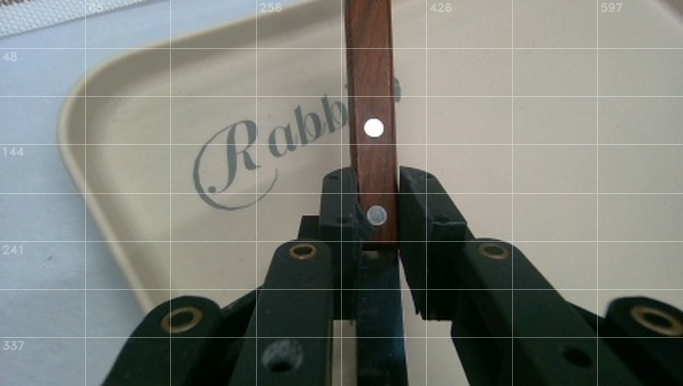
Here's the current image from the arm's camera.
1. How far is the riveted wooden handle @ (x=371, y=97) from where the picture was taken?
9.8 centimetres.
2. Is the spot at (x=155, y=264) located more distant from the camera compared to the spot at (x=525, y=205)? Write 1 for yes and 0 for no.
0
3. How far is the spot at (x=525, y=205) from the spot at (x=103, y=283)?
That's roughly 16.0 centimetres.
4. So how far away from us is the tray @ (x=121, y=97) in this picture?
About 12.3 centimetres.
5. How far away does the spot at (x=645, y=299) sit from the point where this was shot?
Maybe 6.2 centimetres.
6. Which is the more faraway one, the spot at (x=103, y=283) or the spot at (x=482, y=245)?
Farther: the spot at (x=103, y=283)
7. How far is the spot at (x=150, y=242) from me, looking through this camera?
Estimated at 10.9 centimetres.
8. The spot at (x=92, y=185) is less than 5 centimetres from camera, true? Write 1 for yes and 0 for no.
0
